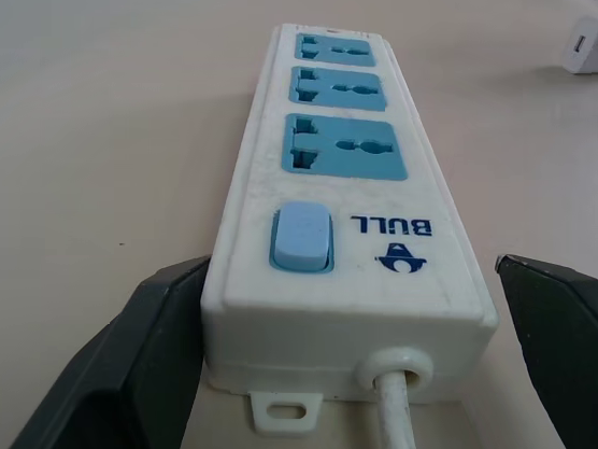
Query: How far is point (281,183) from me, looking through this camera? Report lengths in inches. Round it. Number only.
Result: 4
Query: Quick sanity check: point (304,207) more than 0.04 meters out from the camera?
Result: yes
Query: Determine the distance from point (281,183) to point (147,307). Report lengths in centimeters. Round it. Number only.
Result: 4
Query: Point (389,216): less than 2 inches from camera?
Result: no
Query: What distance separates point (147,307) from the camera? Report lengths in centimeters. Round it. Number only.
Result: 7
